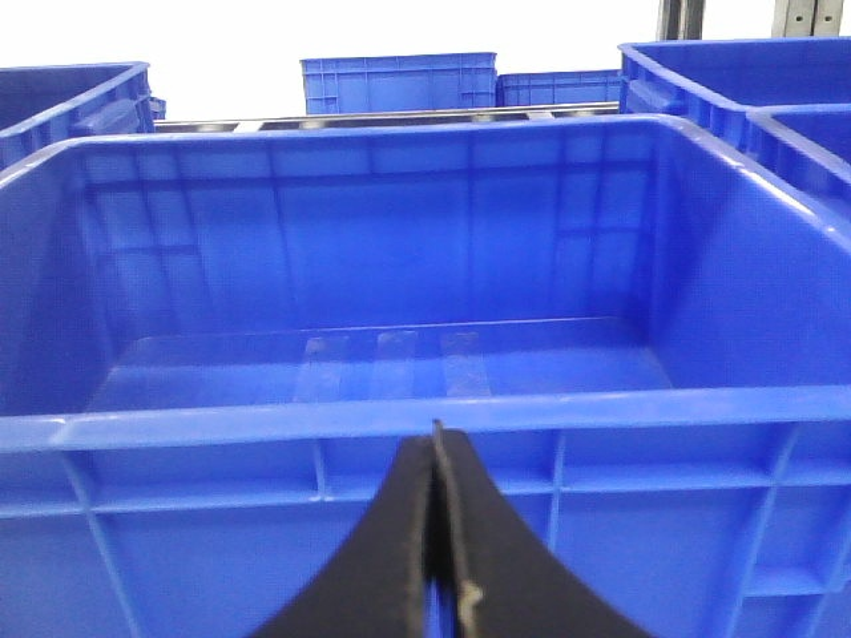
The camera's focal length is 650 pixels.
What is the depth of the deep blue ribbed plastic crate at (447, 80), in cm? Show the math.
Real span: about 35.4 cm
Edges: (304, 87), (495, 79)
Span in pixels = sqrt((495 - 304)^2 + (87 - 79)^2) = 191 px
Depth = focal length * real span / span in pixels = 650 * 35.4 / 191 = 120.5 cm
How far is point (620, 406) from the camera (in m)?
0.17
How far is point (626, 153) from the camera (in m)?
0.44
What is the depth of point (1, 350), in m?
0.35
